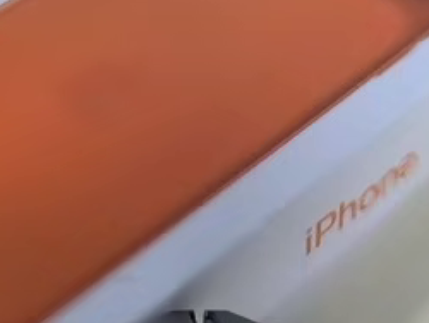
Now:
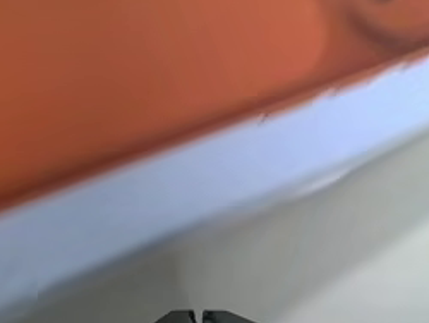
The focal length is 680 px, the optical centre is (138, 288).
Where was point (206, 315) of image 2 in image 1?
on the gripper
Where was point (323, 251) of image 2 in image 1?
out of view
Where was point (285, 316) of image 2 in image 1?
out of view
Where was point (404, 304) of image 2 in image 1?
out of view
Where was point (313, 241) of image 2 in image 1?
out of view
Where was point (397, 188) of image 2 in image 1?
out of view
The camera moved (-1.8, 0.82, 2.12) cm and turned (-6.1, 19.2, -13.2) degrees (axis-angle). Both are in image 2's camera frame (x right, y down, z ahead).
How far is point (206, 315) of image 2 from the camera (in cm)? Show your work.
Same point in image 1: it moves with the camera, so can't triangulate
Depth ~ 8.6 cm
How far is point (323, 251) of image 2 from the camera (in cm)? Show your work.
Same point in image 1: out of view, so can't triangulate
Depth ~ 13.0 cm
